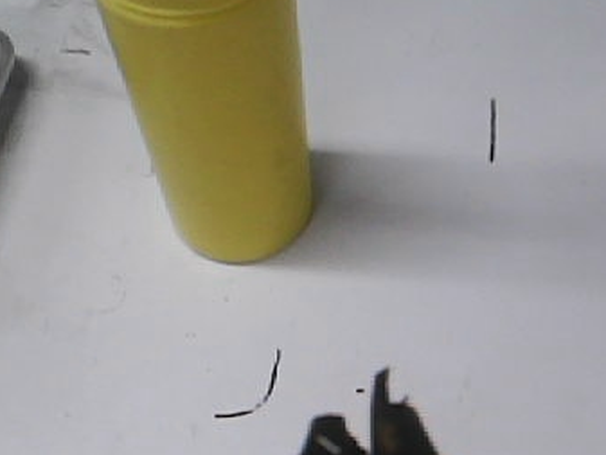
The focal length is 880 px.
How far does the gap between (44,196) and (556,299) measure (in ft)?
0.756

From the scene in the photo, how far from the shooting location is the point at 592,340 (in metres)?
0.355

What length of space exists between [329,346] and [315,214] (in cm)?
6.5

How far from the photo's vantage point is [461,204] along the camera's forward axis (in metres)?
0.395

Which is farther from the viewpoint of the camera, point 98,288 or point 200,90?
point 98,288

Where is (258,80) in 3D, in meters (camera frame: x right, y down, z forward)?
(-0.015, -0.049, 0.293)

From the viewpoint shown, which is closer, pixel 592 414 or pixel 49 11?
pixel 592 414

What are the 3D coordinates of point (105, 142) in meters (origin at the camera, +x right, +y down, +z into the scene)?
(-0.093, -0.040, 0.423)

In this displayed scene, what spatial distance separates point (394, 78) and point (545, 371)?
166 mm

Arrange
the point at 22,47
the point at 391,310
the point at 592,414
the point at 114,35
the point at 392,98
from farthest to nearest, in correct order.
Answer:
the point at 22,47
the point at 392,98
the point at 391,310
the point at 592,414
the point at 114,35

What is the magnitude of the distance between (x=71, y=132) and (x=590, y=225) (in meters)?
0.244

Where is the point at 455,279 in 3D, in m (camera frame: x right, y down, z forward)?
(0.065, 0.022, 0.374)

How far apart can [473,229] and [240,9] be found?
167 millimetres

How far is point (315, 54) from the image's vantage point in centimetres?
44.8

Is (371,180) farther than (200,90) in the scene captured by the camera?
Yes

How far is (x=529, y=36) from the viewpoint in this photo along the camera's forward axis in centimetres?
44.8

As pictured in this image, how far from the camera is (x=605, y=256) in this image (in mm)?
376

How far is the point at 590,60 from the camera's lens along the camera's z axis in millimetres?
437

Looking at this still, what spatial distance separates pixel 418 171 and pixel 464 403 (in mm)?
114

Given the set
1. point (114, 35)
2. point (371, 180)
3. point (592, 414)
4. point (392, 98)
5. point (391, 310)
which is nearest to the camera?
point (114, 35)

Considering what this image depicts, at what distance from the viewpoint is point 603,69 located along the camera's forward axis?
0.433m

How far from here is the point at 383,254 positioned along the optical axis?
38.2 cm

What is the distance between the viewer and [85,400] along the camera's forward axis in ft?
1.159
